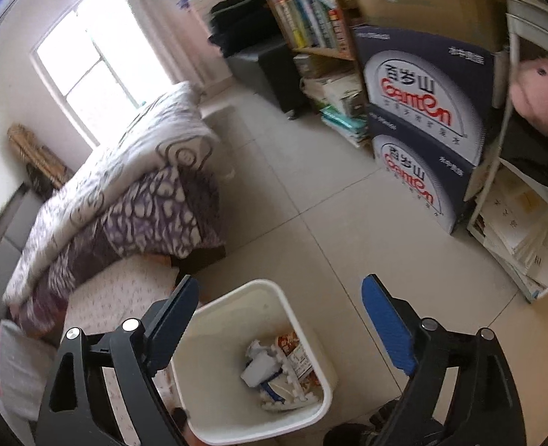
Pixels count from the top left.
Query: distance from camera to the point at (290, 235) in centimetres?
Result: 69.7 centimetres
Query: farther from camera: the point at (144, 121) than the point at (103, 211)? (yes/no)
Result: yes
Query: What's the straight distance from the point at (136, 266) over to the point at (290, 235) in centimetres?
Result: 45.4 centimetres
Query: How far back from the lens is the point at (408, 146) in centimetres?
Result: 47.6 centimetres
